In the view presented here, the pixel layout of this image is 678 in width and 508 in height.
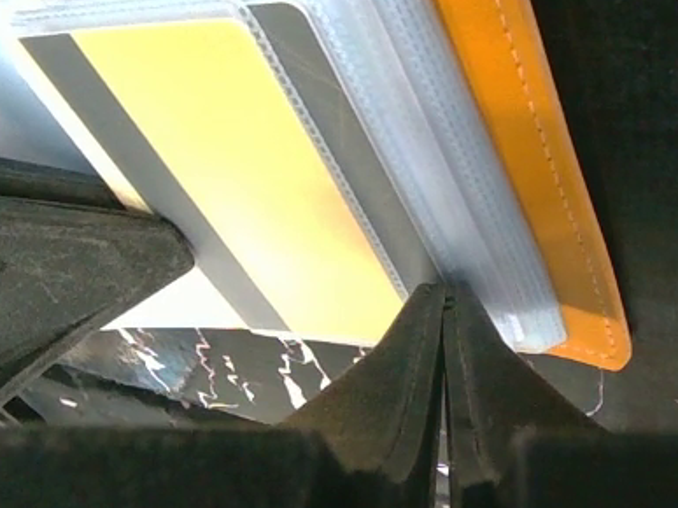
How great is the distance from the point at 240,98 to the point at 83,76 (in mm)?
31

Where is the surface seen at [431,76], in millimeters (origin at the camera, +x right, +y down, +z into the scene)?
(13, -25, 106)

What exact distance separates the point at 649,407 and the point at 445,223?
0.237 ft

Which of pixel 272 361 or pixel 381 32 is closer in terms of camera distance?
pixel 381 32

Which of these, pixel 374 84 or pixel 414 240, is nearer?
pixel 374 84

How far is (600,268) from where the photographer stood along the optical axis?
12.9 cm

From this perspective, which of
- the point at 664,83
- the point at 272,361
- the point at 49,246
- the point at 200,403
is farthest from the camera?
the point at 200,403

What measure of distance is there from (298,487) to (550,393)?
0.062m

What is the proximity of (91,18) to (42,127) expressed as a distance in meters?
0.047

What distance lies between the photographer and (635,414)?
16.6cm

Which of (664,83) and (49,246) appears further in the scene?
(49,246)

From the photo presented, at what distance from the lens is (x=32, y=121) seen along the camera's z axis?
0.163 metres

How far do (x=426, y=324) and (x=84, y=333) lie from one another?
0.264 feet

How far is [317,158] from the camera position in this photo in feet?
0.415

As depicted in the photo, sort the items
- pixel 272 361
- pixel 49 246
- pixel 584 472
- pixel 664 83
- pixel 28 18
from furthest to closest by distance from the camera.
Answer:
pixel 272 361
pixel 49 246
pixel 28 18
pixel 664 83
pixel 584 472

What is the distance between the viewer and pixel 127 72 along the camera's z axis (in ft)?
0.423

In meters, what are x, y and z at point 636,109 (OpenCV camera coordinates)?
(0.044, -0.021, 0.107)

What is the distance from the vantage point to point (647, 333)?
0.472 feet

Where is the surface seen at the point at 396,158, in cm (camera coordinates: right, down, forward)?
(0.9, -1.5, 11.9)

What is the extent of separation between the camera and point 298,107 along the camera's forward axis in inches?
4.67

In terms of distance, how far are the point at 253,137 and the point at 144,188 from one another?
0.037 meters

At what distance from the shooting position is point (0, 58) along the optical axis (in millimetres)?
152

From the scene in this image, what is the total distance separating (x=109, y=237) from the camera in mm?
155
